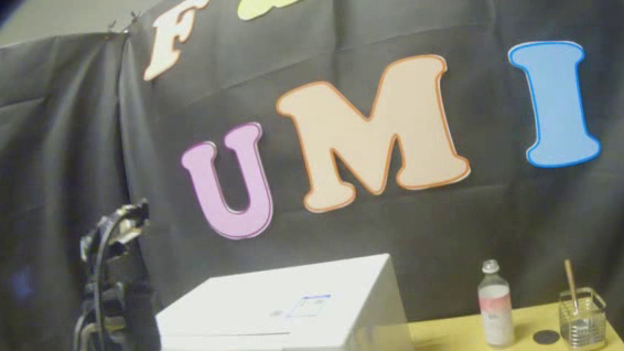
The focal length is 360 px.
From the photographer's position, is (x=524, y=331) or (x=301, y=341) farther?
(x=524, y=331)

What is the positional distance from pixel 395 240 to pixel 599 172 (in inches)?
18.11

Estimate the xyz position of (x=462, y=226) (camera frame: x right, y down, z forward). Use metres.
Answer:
(0.301, 0.114, 0.653)

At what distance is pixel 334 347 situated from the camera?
330 mm

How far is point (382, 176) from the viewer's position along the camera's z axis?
2.327 feet

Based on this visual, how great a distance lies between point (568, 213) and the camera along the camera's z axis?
1.839ft

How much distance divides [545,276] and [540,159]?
287 mm

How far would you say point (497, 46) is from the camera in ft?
1.950

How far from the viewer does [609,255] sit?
0.516 metres

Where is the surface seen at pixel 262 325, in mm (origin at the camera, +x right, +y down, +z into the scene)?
(-76, 208, 420)

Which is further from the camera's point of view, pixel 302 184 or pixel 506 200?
pixel 302 184

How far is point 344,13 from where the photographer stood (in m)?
0.726

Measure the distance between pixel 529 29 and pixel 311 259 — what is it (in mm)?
747

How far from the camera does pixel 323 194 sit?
768mm

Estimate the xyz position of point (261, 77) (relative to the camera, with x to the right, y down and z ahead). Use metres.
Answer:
(-0.138, -0.266, 0.819)

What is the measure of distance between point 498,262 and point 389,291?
0.280 metres

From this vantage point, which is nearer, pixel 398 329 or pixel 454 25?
pixel 398 329

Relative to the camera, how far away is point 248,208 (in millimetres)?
866

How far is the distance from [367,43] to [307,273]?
1.741ft

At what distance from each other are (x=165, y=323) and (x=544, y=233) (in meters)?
0.759

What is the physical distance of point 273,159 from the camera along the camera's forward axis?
0.816 metres
